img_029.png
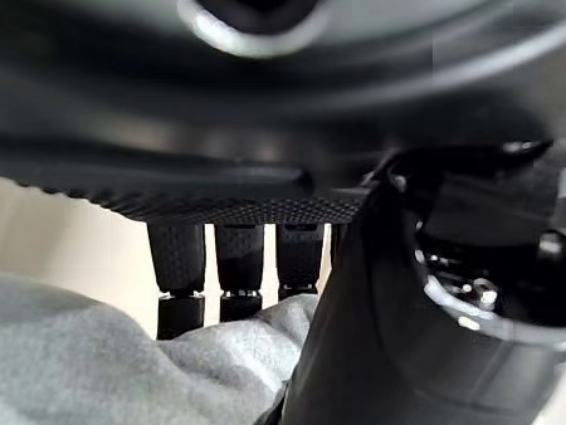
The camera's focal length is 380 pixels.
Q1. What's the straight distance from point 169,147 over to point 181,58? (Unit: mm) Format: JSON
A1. {"answer_mm": 13}

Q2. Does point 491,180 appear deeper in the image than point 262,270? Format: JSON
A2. {"answer": false}

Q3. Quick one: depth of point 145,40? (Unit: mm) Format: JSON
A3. {"answer_mm": 51}

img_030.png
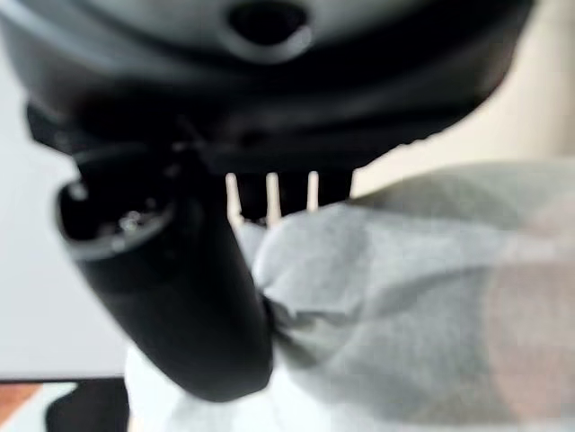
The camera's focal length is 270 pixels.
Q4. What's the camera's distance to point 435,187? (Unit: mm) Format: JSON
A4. {"answer_mm": 105}

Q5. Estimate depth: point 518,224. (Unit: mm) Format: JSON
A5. {"answer_mm": 92}

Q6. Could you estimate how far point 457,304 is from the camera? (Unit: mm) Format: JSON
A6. {"answer_mm": 88}

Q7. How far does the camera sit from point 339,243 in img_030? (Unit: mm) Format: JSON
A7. {"answer_mm": 101}

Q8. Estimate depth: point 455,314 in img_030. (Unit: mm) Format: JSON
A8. {"answer_mm": 88}

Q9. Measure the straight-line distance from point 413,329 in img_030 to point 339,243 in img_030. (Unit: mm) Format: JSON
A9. {"answer_mm": 37}

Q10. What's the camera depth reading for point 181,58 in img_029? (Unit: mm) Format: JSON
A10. {"answer_mm": 52}

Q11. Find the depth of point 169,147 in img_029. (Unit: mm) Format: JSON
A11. {"answer_mm": 59}

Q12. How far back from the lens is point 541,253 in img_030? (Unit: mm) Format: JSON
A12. {"answer_mm": 88}

